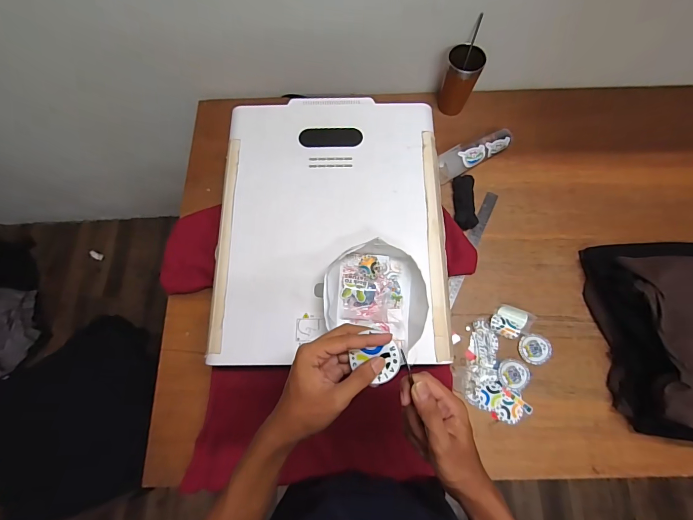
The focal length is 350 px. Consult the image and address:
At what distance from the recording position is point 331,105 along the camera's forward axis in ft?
2.311

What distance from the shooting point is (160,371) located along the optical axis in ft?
2.303

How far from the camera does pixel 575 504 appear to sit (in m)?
1.276

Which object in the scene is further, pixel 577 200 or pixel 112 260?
pixel 112 260

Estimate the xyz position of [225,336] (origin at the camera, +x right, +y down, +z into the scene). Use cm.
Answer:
(-19.9, 12.6, 56.8)

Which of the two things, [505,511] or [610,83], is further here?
[610,83]

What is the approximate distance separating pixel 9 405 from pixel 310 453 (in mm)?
1213

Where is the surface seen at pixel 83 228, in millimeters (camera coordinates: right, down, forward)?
(-1305, -155, 1726)

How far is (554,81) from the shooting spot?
0.968 m

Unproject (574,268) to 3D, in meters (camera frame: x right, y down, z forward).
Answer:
(0.501, 0.020, 0.764)

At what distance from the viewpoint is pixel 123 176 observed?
5.253 ft

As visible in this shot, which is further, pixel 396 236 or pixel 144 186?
pixel 144 186

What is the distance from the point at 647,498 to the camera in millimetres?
1299

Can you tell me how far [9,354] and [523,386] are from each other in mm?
1988

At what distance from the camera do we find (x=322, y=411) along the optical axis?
348 mm

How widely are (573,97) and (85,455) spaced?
2008 millimetres

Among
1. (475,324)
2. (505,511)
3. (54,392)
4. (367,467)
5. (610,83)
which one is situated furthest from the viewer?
(54,392)

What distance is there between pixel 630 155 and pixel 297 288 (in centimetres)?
92.3

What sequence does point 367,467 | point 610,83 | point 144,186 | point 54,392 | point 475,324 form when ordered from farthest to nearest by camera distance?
point 144,186 → point 54,392 → point 610,83 → point 475,324 → point 367,467

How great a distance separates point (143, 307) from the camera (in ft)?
5.384

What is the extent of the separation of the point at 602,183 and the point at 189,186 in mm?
1001

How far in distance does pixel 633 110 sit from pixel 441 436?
1.029 metres

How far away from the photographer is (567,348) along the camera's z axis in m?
0.707
